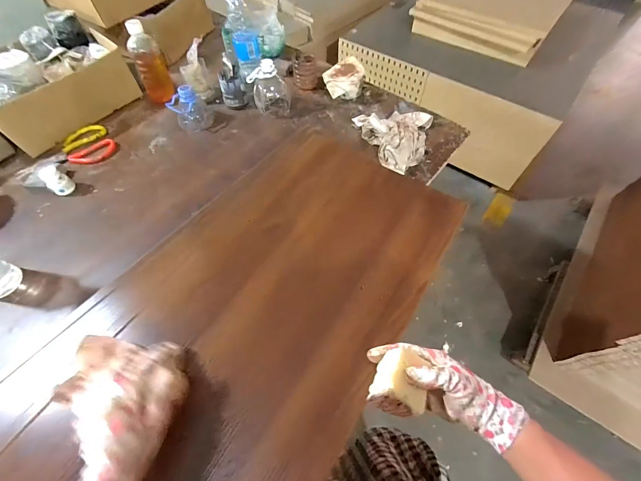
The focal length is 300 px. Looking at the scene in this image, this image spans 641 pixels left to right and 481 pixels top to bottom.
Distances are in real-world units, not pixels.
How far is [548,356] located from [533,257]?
1.544 ft

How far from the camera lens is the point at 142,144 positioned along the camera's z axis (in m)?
0.715

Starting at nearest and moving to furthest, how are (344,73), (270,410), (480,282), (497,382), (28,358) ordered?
(270,410)
(28,358)
(344,73)
(497,382)
(480,282)

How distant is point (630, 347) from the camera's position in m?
0.825

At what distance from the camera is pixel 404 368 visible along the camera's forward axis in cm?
34.4

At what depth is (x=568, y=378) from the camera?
3.447 ft

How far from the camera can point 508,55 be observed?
50.52 inches

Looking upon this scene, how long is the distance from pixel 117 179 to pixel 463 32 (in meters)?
1.491

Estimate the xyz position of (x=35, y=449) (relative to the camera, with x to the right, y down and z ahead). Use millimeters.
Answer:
(-336, 247, 355)

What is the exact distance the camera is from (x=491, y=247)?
4.886ft

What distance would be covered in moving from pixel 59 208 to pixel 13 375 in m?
0.353

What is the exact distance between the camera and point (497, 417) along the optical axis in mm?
336

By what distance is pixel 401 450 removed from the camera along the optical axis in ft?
1.866

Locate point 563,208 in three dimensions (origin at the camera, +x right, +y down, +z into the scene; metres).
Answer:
(1.183, -0.158, 1.464)

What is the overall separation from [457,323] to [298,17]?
5.416ft

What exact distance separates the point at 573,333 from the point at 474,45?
123.6 cm

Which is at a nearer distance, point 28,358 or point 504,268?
point 28,358

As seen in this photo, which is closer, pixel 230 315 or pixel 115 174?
pixel 230 315

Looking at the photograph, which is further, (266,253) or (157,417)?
(266,253)

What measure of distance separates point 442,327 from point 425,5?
1418 mm

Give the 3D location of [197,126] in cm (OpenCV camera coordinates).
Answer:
(-29.9, -27.9, 73.4)

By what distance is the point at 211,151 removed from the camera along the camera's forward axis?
27.28 inches

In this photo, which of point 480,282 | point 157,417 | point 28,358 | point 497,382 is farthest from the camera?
point 480,282
